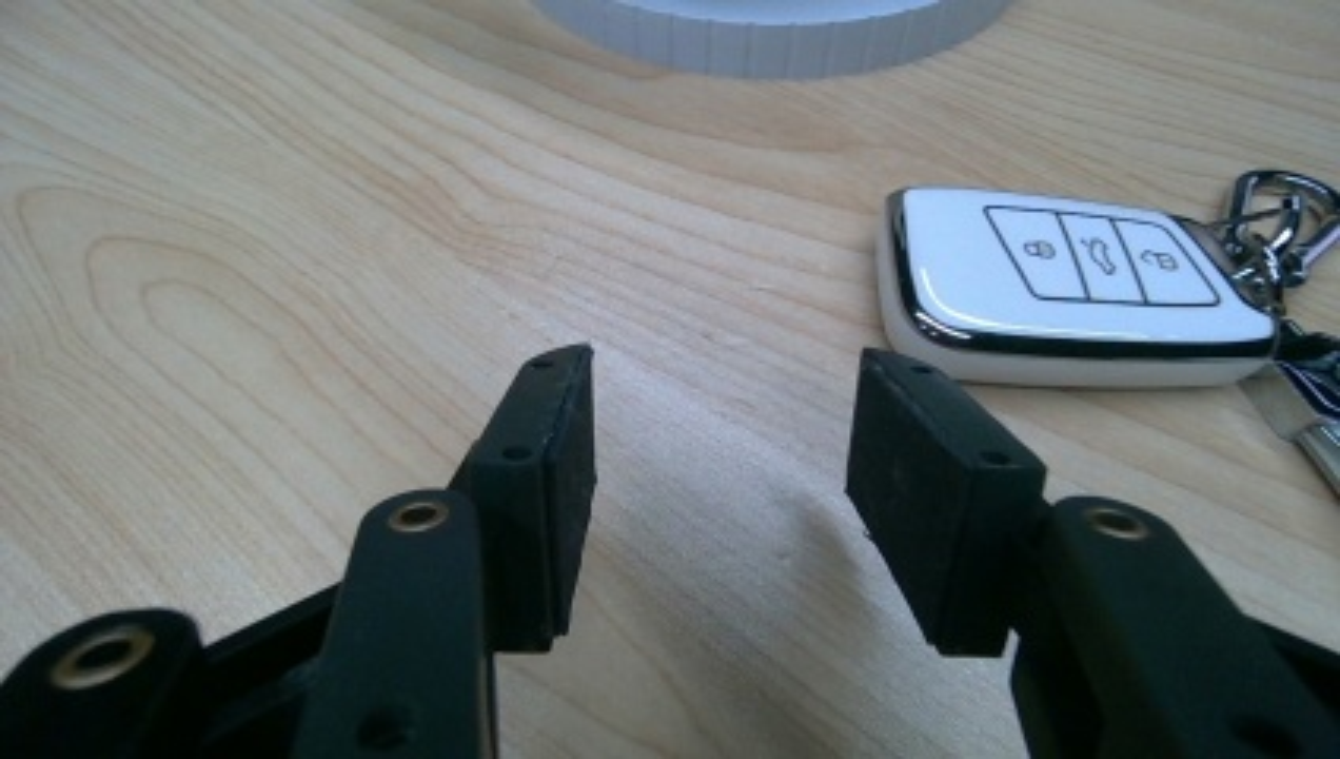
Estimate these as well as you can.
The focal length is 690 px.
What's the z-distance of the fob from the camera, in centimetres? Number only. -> 12.1
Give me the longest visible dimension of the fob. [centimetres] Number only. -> 6.4
